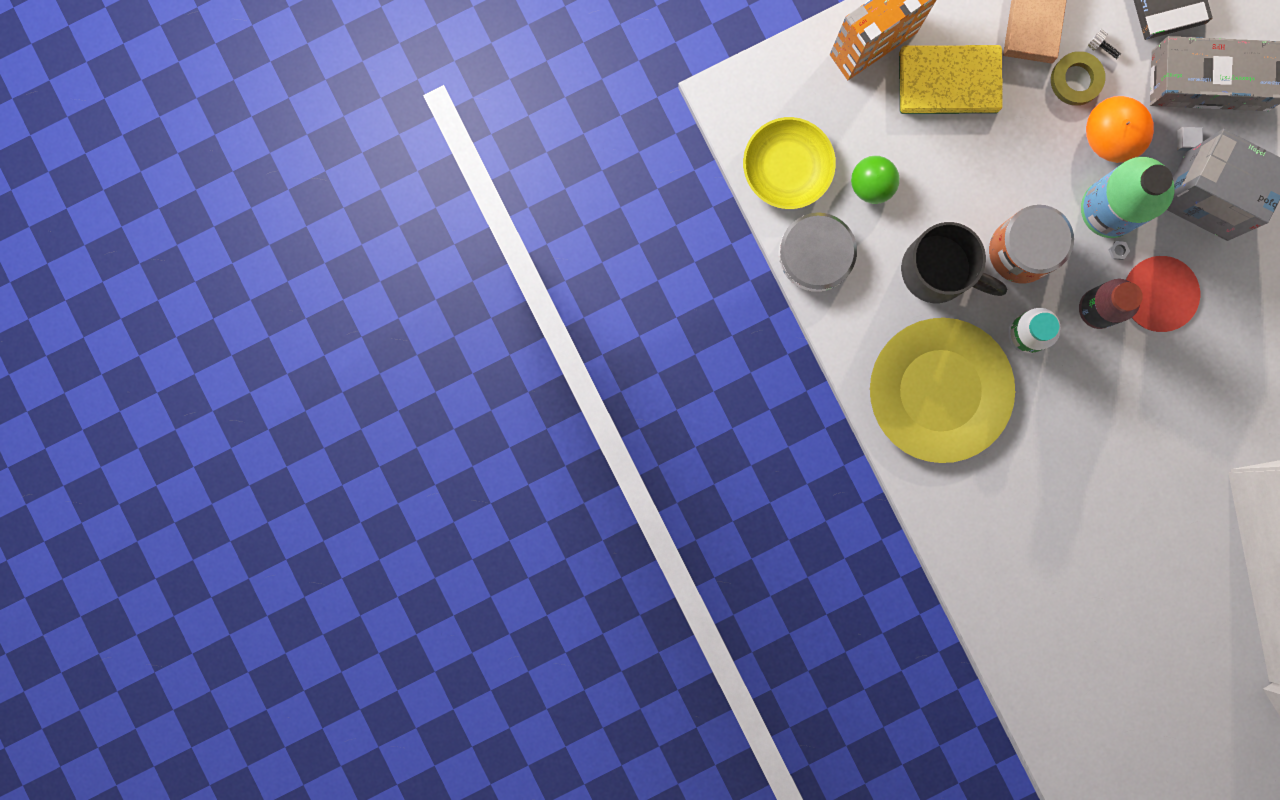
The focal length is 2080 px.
- 4m — is the can near column 817, row 252 closer than that to the camera? Answer yes or no.
- yes
- Distance of pixel column 753, row 272 from the lens? Answer in metres. Round it.
- Depth: 3.0m.
- From the camera, how far is the ball near column 875, row 179? Answer in metres. Round it.
- I'd say 2.3m.
- Judging from the image, how far is the box near column 1215, row 74 from the plate near column 942, row 390? Answer in metres. Round it.
- Around 0.5m, point to point.
